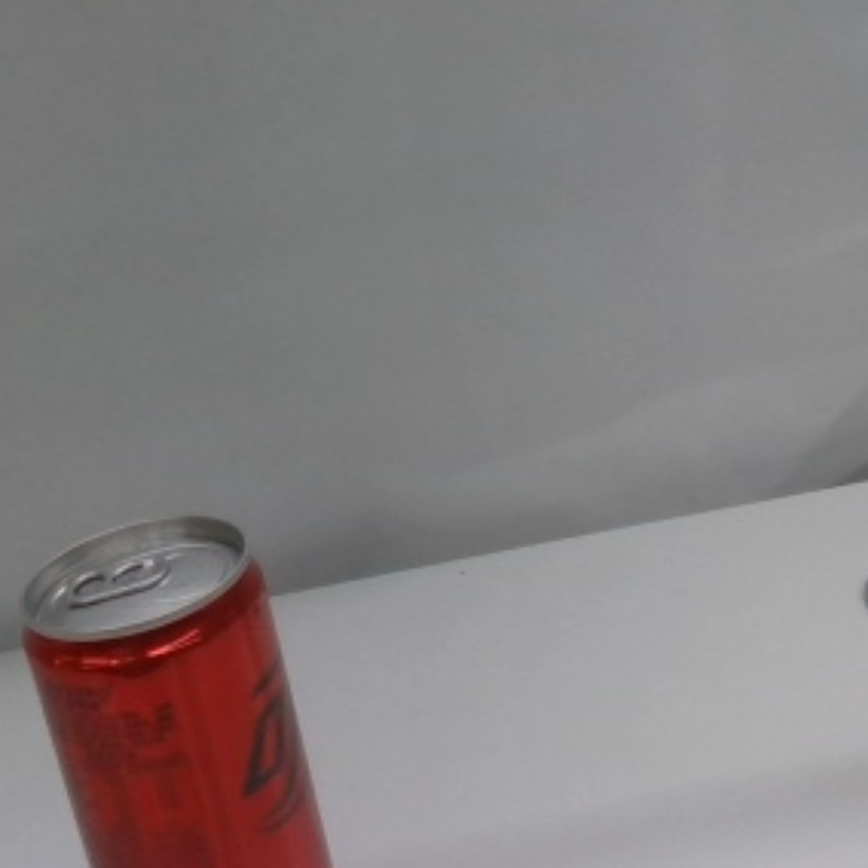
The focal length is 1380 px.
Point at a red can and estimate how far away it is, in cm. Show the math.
Pixel: (154, 640)
Edges: (53, 738), (285, 683)
Apparent span = sqrt((285 - 53)^2 + (738 - 683)^2) = 238 px
Physical span ≈ 5.3 cm
Distance = focal length * physical span / apparent span = 1380 * 5.3 / 238 = 30.7 cm
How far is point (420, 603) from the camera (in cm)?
58.4
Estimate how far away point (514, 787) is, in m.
0.455
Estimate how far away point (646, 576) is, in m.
0.569
